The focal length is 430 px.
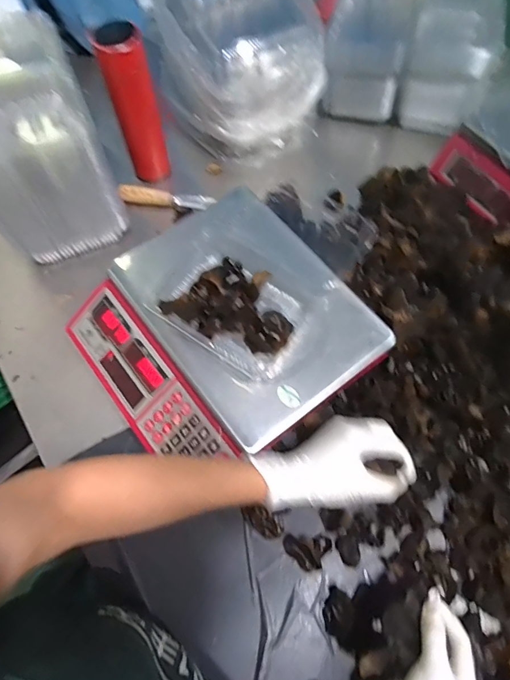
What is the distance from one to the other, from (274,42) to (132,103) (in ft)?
0.726

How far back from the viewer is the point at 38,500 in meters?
0.333

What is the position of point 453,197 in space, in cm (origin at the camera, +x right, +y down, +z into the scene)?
(31.4, -22.6, 68.1)

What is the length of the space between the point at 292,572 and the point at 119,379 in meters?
0.305

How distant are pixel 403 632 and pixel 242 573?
176 mm

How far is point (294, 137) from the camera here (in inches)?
29.76

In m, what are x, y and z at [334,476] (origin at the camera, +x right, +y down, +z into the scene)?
(0.073, 0.127, 0.394)

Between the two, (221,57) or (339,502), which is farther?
(221,57)

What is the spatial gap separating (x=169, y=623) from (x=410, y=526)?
296 millimetres

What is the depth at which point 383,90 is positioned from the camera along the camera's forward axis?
28.97 inches

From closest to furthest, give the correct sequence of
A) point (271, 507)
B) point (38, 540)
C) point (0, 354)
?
1. point (38, 540)
2. point (271, 507)
3. point (0, 354)

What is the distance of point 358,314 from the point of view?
512mm

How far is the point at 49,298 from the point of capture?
62.8 cm

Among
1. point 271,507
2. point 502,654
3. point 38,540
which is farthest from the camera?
point 502,654

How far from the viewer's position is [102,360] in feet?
1.797

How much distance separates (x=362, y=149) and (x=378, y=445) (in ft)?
2.027

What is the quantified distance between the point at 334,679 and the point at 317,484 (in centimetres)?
22.2

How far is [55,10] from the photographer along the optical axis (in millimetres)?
784

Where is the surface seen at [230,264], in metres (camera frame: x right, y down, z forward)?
(-0.030, -0.092, 0.521)

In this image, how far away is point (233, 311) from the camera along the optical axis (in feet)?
1.532

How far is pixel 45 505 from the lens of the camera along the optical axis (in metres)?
0.335

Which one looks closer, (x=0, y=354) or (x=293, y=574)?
(x=293, y=574)

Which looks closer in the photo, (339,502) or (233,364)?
(339,502)
